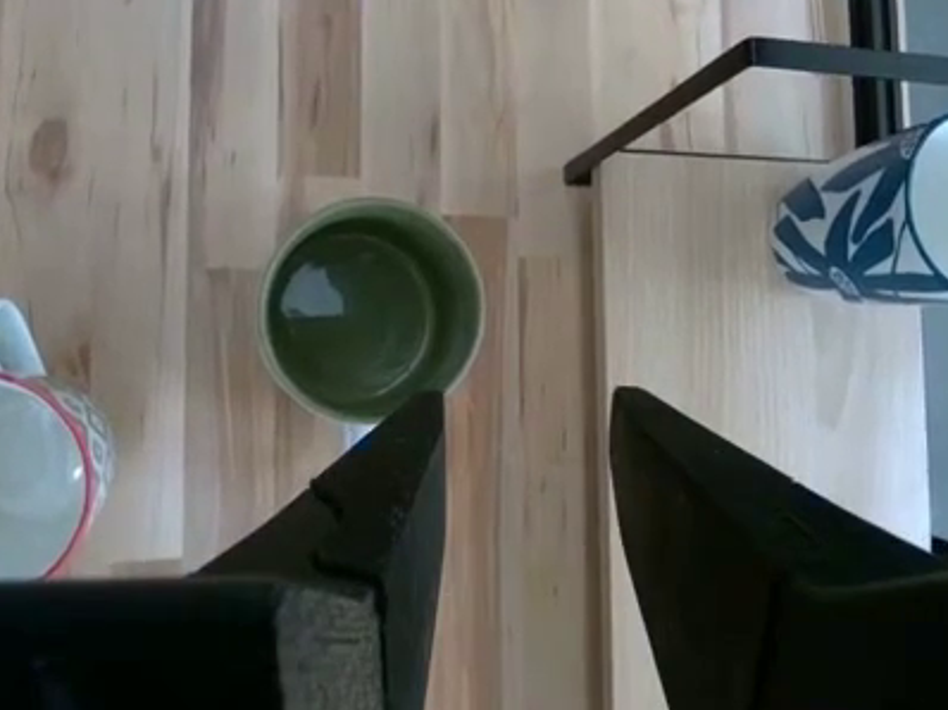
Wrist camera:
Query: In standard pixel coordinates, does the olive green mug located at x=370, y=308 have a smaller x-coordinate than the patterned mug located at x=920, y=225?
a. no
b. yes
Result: b.
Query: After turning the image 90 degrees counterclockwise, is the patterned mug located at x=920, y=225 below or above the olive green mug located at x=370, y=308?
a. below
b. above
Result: b.
